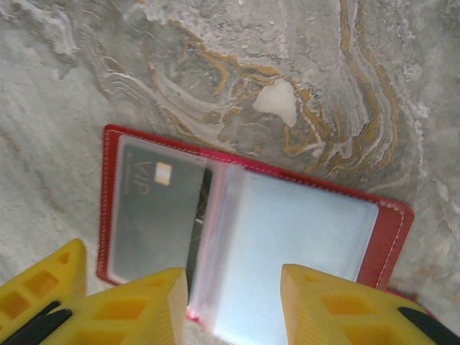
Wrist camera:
If only the dark credit card marked VIP at (x=154, y=215) can be moved, which way, right or left, should it go in the camera image to line up with the gripper?
Answer:
right
If the dark credit card marked VIP at (x=154, y=215) must leave the photo by the nearest side, which way does it travel, right or left?
Answer:
left
